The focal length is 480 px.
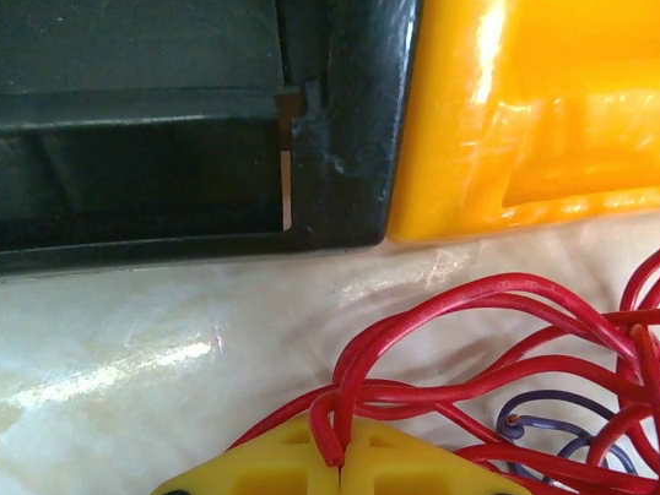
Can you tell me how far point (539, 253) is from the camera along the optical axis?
0.367 ft

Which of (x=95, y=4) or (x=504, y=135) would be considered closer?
(x=504, y=135)

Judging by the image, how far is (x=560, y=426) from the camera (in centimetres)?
10.5

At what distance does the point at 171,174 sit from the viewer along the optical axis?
0.065 meters

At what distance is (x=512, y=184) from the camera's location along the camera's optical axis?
0.233 feet

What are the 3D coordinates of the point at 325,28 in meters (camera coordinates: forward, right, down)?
(0.054, 0.000, -0.024)

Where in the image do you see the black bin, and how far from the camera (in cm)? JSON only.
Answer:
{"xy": [136, 117], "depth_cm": 6.0}

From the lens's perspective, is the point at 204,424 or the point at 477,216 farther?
the point at 204,424

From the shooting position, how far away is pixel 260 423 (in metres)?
0.099

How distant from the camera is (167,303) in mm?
100

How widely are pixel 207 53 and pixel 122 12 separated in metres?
0.019

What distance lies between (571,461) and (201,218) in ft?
0.248

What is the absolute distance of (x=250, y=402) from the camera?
10.0cm

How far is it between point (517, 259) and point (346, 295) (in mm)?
41

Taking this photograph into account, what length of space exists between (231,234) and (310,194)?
0.044 ft

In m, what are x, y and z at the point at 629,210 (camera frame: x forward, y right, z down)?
(0.081, 0.051, -0.006)

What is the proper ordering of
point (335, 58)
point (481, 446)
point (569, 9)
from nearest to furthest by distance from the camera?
1. point (335, 58)
2. point (481, 446)
3. point (569, 9)

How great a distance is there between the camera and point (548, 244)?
11.3 cm
